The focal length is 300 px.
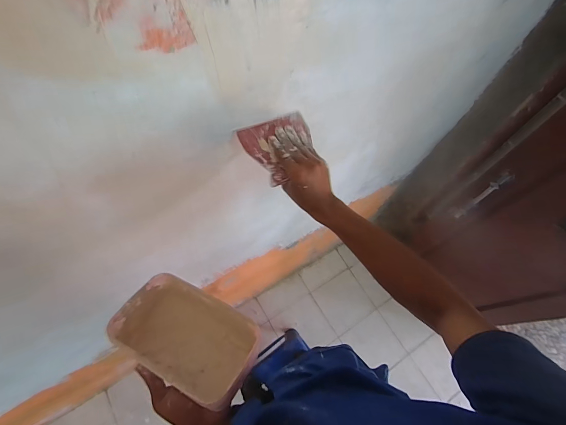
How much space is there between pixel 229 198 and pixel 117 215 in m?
0.227

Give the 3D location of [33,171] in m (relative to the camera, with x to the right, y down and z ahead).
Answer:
(-0.271, -0.045, 0.343)

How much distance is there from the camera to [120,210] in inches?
19.14

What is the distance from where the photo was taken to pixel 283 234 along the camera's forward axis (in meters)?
1.153

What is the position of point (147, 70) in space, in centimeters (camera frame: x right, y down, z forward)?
(-14.0, -14.8, 31.8)

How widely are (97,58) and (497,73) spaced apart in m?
1.079

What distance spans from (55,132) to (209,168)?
227 millimetres

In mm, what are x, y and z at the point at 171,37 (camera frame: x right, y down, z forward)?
(-111, -177, 303)

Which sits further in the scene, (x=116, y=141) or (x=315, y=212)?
(x=315, y=212)

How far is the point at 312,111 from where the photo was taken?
1.790 feet

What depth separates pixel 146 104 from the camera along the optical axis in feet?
1.148

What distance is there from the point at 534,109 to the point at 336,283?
4.450 ft

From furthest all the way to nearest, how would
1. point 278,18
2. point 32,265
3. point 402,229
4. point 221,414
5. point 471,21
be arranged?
point 402,229, point 471,21, point 32,265, point 221,414, point 278,18

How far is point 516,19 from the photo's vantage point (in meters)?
0.665

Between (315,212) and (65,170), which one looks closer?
(65,170)

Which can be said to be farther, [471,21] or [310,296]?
[310,296]

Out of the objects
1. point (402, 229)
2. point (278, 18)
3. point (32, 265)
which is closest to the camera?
point (278, 18)

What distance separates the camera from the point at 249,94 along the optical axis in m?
0.424

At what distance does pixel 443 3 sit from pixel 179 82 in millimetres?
473

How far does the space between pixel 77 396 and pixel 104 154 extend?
5.679ft

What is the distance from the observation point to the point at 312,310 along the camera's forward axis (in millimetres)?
1901

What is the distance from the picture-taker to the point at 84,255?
21.13 inches

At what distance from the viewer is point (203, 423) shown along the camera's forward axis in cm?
39.9
